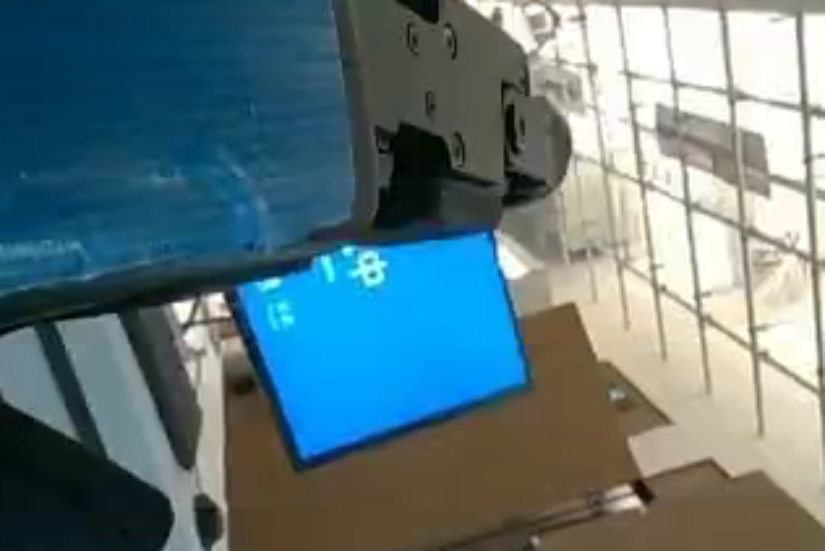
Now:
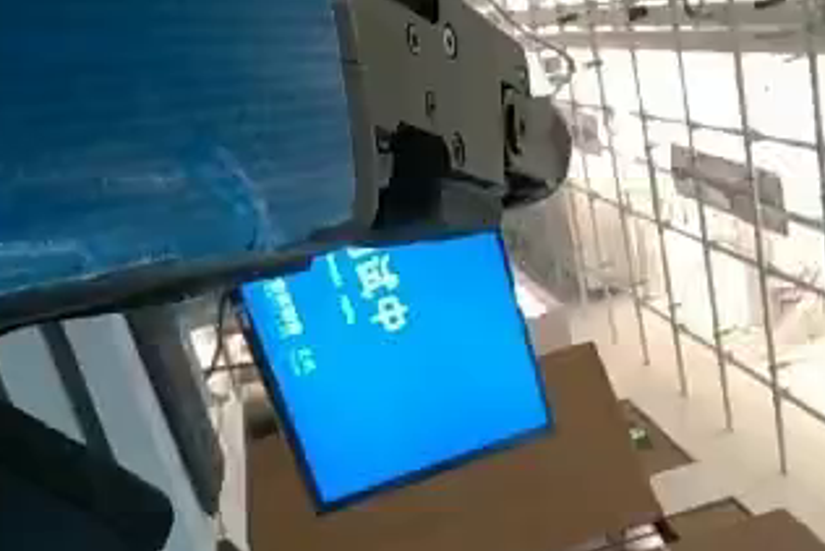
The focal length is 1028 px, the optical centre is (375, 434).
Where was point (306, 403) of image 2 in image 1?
[285, 359]
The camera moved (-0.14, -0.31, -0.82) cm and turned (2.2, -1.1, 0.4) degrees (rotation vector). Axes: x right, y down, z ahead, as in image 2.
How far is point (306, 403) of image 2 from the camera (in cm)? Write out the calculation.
In image 1: (285, 359)
Lens distortion: small
Corrected for the turn = (285, 359) rotated by (-2.2, 1.1, -0.4) degrees = (305, 399)
Parallax in y = 399 − 403 = -4 px, too small to triangulate
Depth ≈ 127.8 cm
